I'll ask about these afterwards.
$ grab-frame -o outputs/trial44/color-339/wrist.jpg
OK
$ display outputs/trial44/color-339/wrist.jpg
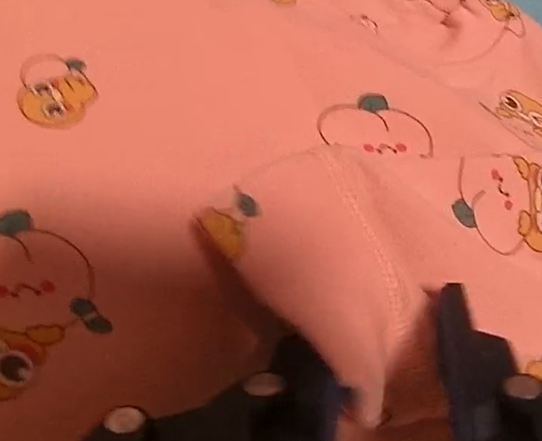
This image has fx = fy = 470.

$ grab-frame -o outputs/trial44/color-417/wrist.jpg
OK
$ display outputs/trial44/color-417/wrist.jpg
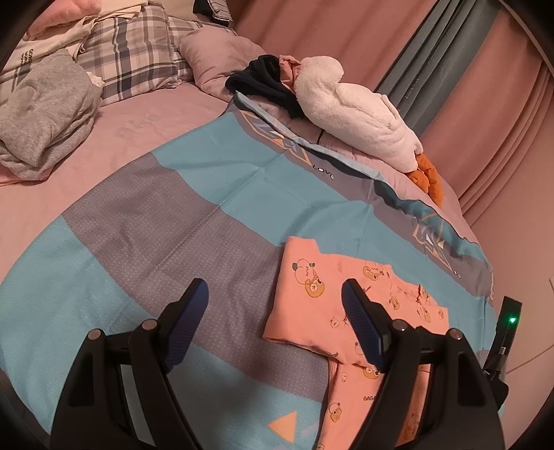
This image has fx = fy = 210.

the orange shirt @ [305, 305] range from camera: 21.0 centimetres.
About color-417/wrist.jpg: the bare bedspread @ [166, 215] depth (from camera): 23.1 centimetres.
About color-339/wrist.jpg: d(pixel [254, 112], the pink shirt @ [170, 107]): 2.4 centimetres.
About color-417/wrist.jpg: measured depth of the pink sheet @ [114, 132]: 28.3 centimetres.
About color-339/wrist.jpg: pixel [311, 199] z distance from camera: 11.7 centimetres.
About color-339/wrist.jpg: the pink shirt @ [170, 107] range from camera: 12.7 centimetres.
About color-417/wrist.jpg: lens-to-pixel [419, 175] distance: 69.1 centimetres.
